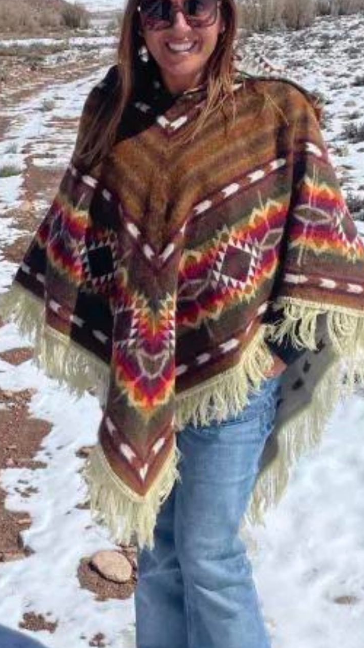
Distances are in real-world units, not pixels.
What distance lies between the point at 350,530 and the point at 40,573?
1266 mm

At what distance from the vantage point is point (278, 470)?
2.31 meters

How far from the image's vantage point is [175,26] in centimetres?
189

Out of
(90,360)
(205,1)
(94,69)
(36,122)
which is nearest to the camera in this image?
(205,1)

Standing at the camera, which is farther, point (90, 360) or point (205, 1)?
point (90, 360)

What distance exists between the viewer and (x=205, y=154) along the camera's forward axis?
1925mm

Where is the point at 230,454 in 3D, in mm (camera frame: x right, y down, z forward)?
(114, 310, 2070)

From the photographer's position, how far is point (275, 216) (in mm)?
1956

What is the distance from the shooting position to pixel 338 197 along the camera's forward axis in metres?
1.98

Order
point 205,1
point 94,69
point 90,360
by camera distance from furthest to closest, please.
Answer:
point 94,69 > point 90,360 > point 205,1

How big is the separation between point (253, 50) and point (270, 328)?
0.79 m

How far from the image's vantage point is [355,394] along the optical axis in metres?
4.41

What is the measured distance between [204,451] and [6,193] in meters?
8.14

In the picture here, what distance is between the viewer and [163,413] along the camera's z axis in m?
2.05

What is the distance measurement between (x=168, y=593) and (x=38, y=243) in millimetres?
991

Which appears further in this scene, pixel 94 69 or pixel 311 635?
pixel 94 69

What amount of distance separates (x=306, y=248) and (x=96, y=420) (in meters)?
2.99

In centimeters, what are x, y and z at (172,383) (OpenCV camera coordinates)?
(-2, 14, 203)

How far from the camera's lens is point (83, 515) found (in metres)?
3.87

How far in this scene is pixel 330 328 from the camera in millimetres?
2061

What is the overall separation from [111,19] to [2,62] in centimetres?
3134

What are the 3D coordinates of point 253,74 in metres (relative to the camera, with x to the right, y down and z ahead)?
(0.17, -0.60, 2.00)

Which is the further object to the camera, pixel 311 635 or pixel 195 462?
pixel 311 635
